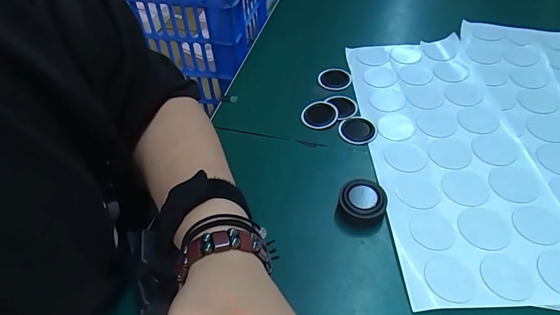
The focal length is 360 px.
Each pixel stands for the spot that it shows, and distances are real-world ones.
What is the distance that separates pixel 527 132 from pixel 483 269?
0.525 feet

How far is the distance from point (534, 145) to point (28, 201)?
0.40m

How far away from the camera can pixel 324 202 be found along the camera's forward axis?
12.90 inches

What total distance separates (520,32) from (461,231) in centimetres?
30.0

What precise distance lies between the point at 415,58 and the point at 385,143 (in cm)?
13.6

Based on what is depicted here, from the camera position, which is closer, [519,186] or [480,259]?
[480,259]

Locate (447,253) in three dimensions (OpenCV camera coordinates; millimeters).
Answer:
(128, 73, 276)

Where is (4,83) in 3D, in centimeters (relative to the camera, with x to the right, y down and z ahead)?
(-12.7, -3.4, 16.7)

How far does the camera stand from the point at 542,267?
26.4 centimetres

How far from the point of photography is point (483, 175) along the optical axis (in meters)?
0.32

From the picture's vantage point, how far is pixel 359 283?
0.27 meters

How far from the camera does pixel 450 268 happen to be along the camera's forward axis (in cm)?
26.8

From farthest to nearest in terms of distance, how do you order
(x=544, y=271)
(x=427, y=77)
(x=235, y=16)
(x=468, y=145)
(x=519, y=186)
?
(x=235, y=16) → (x=427, y=77) → (x=468, y=145) → (x=519, y=186) → (x=544, y=271)

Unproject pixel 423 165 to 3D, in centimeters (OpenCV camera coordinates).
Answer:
(13.4, 0.7, 33.6)

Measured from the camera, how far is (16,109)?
17.0 cm

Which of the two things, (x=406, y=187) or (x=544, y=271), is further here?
(x=406, y=187)

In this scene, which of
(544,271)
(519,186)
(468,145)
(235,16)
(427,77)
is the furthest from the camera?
(235,16)

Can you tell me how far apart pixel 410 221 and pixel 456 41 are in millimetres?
257

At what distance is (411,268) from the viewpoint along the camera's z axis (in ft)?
0.88

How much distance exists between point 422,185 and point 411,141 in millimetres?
54

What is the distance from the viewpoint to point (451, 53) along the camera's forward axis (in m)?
0.42

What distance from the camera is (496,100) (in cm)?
37.9

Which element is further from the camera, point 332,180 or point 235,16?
point 235,16
